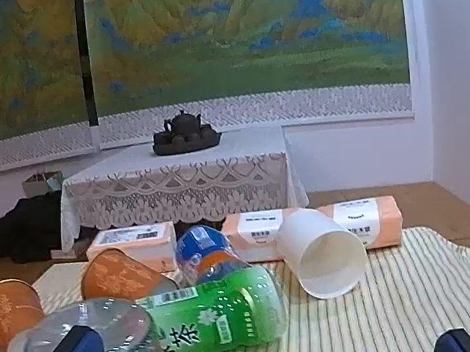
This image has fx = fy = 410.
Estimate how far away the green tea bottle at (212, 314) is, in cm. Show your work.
Actual span ~ 6.0 cm
Endpoints: (203, 283), (224, 351)
Span in the image = sqrt((224 - 203)**2 + (351 - 283)**2) = 71 px
Depth = focal length * actual span / span in the image = 410 * 6.0 / 71 = 34.6 cm
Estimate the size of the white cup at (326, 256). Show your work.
Actual span ~ 10.6 cm
Endpoints: (296, 211), (349, 290)
Span in the image = sqrt((349 - 296)**2 + (290 - 211)**2) = 95 px
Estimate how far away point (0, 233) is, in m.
1.494
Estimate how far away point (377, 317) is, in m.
0.374
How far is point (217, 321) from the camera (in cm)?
31.9
